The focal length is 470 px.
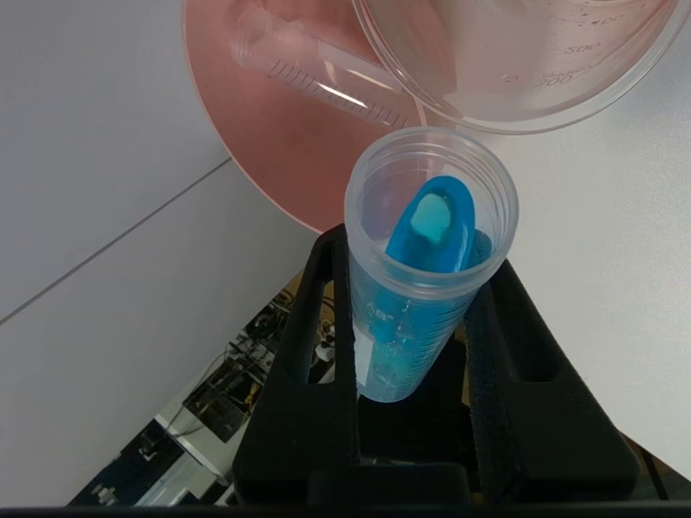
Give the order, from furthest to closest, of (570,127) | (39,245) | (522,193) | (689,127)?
(39,245) > (522,193) > (570,127) > (689,127)

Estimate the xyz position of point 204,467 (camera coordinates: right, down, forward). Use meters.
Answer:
(-0.830, 1.234, 2.775)

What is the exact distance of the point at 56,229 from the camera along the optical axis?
32.7cm

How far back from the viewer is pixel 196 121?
0.381m

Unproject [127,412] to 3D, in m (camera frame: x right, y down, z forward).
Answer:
(-0.262, 0.185, 0.569)

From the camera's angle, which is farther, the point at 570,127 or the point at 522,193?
the point at 522,193

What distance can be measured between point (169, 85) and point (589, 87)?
0.302 metres

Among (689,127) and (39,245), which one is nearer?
(689,127)

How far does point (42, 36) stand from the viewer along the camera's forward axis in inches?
9.63

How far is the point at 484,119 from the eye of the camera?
4.91 inches

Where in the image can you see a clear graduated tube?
[320,72]

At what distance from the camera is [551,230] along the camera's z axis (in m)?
0.271

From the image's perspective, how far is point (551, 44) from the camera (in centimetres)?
20.3

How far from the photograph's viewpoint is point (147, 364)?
54.4cm

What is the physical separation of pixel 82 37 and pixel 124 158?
95 millimetres

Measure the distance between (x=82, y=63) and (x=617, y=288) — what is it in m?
0.338

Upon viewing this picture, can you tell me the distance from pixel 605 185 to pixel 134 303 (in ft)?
1.338

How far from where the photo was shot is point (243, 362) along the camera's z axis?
2.916m
